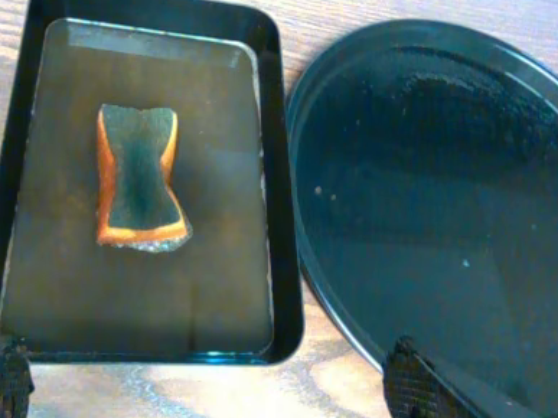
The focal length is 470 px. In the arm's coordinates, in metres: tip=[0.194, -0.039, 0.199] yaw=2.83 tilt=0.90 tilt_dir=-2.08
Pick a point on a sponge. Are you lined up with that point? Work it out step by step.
Sponge: pixel (144, 224)
Where the gripper would land if lowered vertically: (126, 390)
Gap right in the picture ≈ 0.002 m
Gap up in the picture ≈ 0.096 m
Picture right, in the arm's axes = (cos(yaw), sin(yaw)) = (cos(2.83), sin(2.83)) = (-0.952, 0.307)
Picture up, in the arm's axes = (-sin(yaw), cos(yaw)) = (-0.307, -0.952)
Move = gap right × picture right + gap up × picture up = 0.002 × (-0.952, 0.307) + 0.096 × (-0.307, -0.952) = (-0.031, -0.091) m
Goal = tip + move = (0.194, -0.039) + (-0.031, -0.091) = (0.163, -0.130) m
Length of the move = √((-0.031)² + (-0.091)²) = 0.096 m
Lined up (within 0.02 m)? 0.096 ≥ 0.02, so no
